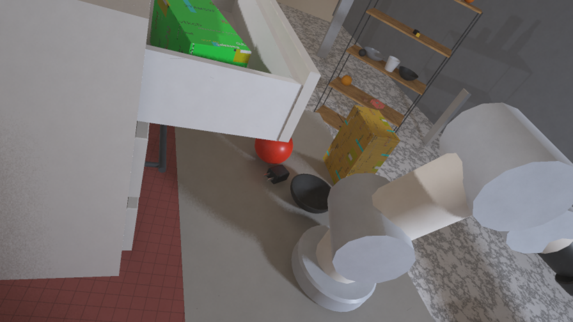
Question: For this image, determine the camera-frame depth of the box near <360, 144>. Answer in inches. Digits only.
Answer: 25.9

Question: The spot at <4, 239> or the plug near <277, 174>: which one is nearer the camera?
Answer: spot at <4, 239>

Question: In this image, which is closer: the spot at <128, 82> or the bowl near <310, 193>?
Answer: spot at <128, 82>

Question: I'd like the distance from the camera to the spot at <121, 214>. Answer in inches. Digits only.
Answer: 13.6

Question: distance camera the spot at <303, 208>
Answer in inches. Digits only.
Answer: 23.9

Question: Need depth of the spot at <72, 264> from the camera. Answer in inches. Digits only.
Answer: 15.1

